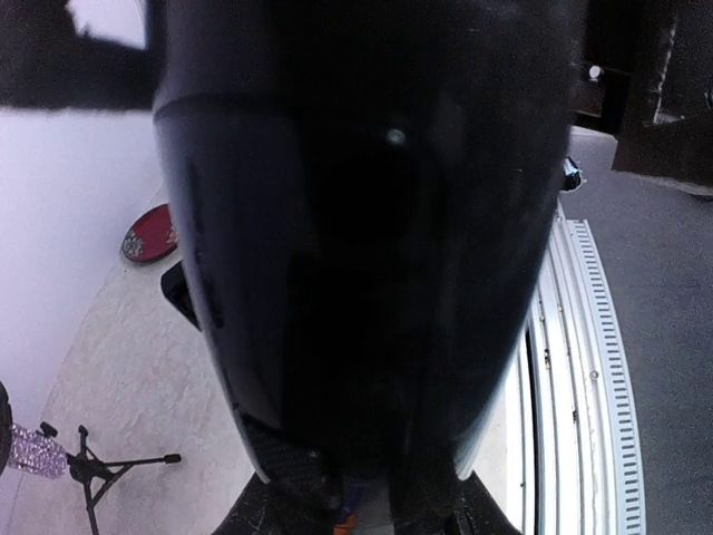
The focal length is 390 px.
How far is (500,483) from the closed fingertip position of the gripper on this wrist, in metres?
0.363

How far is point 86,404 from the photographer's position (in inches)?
19.28

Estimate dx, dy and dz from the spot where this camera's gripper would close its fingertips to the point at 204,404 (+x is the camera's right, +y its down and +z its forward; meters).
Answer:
(-0.205, 0.130, 0.382)

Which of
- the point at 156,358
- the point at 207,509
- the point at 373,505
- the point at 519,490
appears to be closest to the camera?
the point at 373,505

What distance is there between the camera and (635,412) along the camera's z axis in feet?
1.241

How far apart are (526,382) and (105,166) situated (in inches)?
31.69

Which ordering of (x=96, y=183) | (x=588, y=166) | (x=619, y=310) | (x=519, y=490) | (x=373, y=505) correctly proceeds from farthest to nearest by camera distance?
(x=588, y=166) > (x=96, y=183) > (x=619, y=310) > (x=519, y=490) > (x=373, y=505)

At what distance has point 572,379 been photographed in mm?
425

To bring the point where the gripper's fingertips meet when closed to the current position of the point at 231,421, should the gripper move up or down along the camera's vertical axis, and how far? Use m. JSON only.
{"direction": "down", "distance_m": 0.144}

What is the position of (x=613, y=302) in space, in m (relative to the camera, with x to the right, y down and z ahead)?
(0.365, 0.049, 0.481)

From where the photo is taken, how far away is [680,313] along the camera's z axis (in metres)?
0.445

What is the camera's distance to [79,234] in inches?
23.28

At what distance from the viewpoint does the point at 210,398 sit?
1.580 feet

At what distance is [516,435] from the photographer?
39.8 centimetres

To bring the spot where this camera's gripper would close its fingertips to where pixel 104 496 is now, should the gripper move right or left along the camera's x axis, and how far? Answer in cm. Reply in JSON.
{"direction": "left", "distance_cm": 34.5}

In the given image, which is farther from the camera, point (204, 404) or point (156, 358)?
point (156, 358)

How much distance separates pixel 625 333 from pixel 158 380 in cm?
66.0

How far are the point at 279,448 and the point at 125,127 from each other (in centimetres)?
84.5

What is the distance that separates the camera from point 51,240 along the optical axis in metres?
0.525

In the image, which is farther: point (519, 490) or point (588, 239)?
point (588, 239)

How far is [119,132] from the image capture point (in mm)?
672

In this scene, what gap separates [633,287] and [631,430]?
22.5 centimetres

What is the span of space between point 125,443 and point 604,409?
629 mm

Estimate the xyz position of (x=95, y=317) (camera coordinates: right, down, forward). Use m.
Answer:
(-0.474, 0.088, 0.601)

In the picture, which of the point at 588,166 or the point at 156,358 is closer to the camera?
the point at 156,358

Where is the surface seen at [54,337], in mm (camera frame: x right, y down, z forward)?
(-517, 117, 526)

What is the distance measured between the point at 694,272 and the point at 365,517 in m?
0.692
